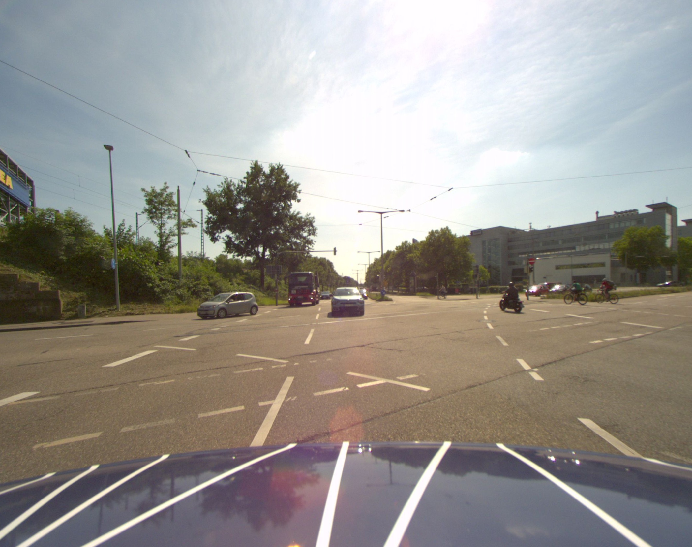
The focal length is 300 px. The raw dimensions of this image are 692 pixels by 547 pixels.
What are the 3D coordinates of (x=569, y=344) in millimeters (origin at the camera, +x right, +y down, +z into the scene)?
(5899, 1879, 7808)

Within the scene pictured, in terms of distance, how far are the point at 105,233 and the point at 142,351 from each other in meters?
20.7

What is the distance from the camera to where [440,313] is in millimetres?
16418

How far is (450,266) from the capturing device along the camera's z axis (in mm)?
67660

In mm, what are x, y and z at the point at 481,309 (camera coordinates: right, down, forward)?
(8193, 2233, 17951)

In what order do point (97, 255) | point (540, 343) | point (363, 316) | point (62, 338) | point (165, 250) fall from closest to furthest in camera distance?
1. point (540, 343)
2. point (62, 338)
3. point (363, 316)
4. point (97, 255)
5. point (165, 250)

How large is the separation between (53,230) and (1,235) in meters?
4.36

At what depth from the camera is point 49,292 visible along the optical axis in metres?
16.2

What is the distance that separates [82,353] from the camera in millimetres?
8165

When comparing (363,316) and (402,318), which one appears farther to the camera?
(363,316)

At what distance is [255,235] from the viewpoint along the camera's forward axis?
42.8m

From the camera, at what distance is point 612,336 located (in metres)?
8.81

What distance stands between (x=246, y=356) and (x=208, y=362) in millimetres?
874

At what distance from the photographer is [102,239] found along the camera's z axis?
915 inches

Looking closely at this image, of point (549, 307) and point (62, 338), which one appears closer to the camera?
point (62, 338)

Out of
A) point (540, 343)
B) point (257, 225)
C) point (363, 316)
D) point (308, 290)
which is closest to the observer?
point (540, 343)

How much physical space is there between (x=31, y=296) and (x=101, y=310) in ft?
9.97

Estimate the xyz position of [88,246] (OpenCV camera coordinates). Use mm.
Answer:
(-16661, -1706, 19576)

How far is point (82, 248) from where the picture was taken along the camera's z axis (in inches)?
803

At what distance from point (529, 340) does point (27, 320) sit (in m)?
22.9

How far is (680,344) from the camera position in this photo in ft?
24.6

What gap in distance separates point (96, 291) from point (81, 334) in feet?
31.3

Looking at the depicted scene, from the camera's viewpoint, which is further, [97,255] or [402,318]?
[97,255]
